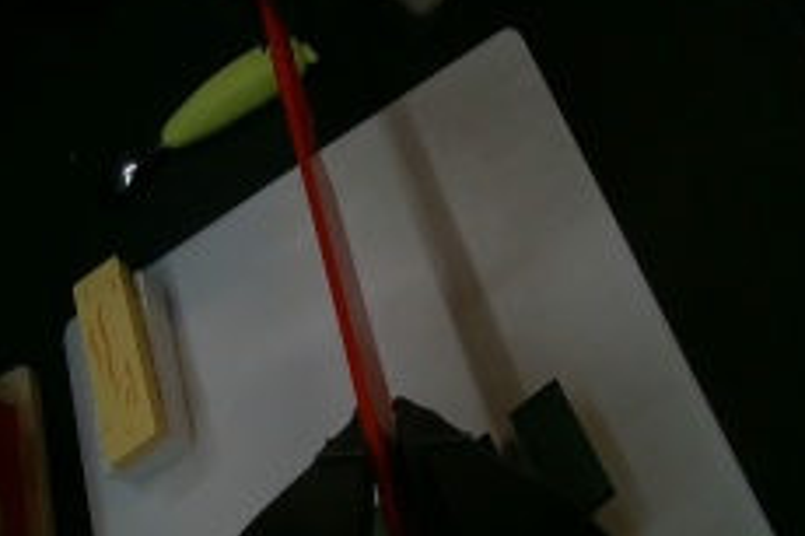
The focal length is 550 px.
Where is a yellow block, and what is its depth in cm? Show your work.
Pixel: (113, 334)
Endpoints: (89, 368), (151, 354)
Span in pixels = √((151 - 89)² + (368 - 354)²) = 64 px
Actual span ≈ 3.2 cm
Distance = focal length · actual span / span in pixels = 550 · 3.2 / 64 = 27.5 cm
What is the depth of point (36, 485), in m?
0.302
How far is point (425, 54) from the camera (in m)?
0.311
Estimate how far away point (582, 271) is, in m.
0.263
